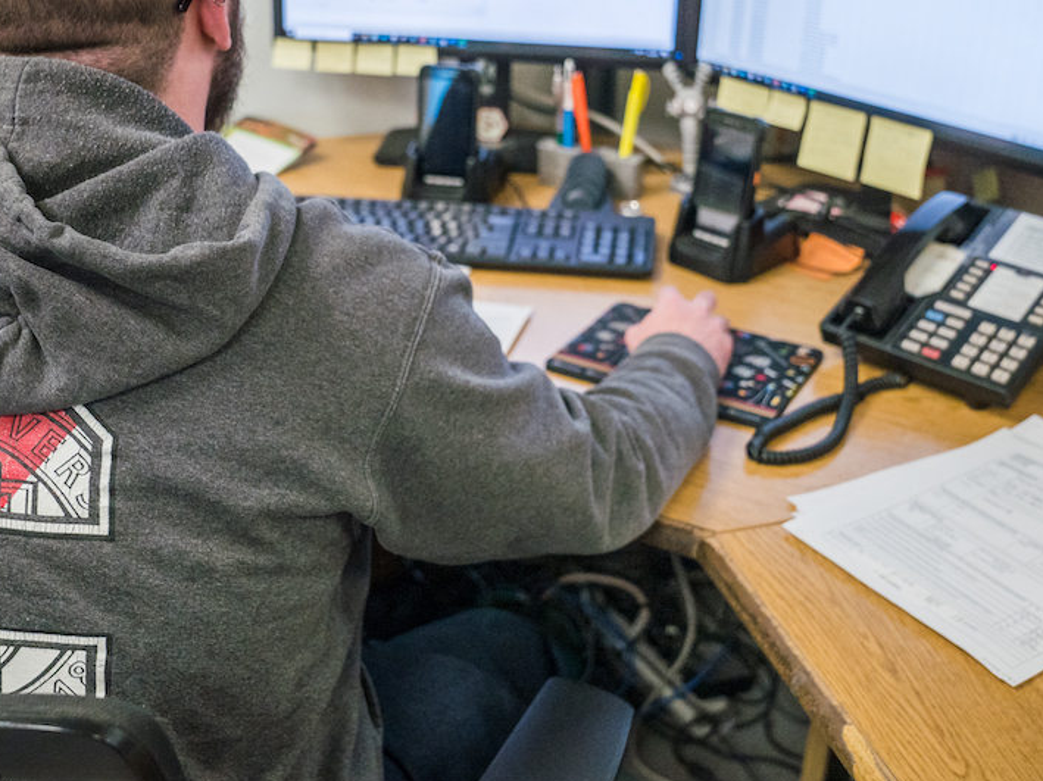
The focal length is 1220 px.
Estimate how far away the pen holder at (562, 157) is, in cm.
176.3
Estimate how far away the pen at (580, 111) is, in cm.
177.0
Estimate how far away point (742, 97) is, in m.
1.630
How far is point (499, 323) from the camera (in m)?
1.352
